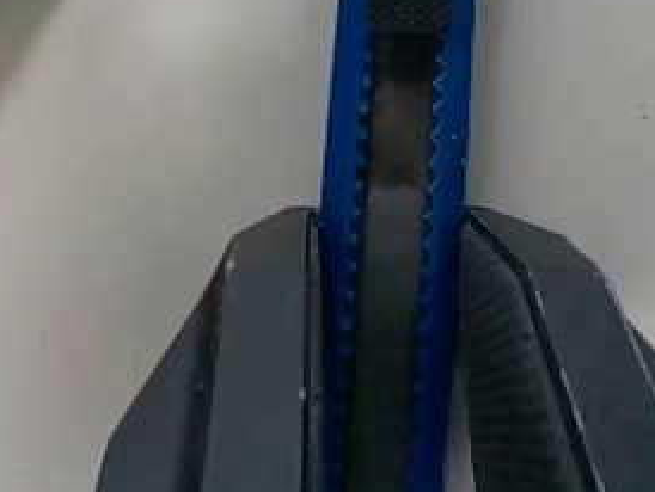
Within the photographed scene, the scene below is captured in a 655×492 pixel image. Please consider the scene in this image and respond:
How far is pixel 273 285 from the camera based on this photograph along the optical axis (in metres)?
0.078

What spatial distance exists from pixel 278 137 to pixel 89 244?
0.026m

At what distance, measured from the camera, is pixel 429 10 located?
0.323ft

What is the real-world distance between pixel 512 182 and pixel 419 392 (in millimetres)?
27

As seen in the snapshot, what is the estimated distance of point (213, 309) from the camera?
0.077 meters

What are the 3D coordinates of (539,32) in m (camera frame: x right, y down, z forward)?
(0.024, -0.025, 0.108)

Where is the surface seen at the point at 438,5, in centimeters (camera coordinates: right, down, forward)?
(1.2, -2.5, 9.8)

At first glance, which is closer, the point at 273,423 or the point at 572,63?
the point at 273,423

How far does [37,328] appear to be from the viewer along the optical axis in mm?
112

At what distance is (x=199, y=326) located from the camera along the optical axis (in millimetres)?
76

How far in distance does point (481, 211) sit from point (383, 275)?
0.012 meters

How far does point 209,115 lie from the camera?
111 millimetres

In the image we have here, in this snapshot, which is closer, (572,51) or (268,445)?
(268,445)

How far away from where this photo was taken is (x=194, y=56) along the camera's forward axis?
0.113 meters

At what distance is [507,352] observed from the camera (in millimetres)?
77

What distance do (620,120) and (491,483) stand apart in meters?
0.046

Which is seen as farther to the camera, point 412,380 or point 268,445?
point 412,380

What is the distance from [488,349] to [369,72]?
0.109 feet

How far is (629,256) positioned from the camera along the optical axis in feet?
0.341

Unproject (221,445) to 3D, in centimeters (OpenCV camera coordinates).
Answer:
(-0.7, 1.4, 6.5)
